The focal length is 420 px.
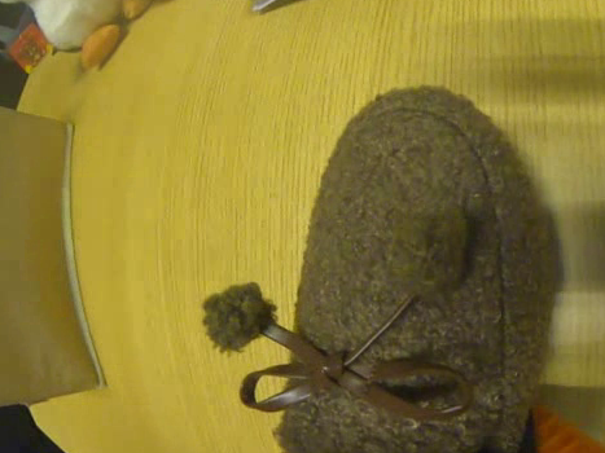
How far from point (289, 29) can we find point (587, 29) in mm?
173

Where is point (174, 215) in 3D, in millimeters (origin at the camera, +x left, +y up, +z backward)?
(89, 9, -279)

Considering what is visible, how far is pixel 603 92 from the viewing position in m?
0.142

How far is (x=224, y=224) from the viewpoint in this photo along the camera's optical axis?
0.250m

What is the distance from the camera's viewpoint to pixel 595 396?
13.4 cm

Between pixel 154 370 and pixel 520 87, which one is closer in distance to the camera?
pixel 520 87

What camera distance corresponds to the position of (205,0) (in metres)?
0.309

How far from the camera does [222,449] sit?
253 mm

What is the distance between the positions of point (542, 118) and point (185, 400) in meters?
0.291

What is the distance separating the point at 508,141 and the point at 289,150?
114 millimetres

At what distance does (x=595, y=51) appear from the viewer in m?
0.145

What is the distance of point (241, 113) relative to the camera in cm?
25.3

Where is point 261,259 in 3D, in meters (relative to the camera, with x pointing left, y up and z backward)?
(0.023, -0.020, -0.232)

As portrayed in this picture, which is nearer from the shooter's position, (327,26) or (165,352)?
(327,26)

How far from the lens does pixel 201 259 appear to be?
0.260 metres

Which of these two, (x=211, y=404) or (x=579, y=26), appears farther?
(x=211, y=404)

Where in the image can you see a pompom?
(239, 317)

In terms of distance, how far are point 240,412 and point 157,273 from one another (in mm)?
115

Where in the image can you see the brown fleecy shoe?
(425,282)
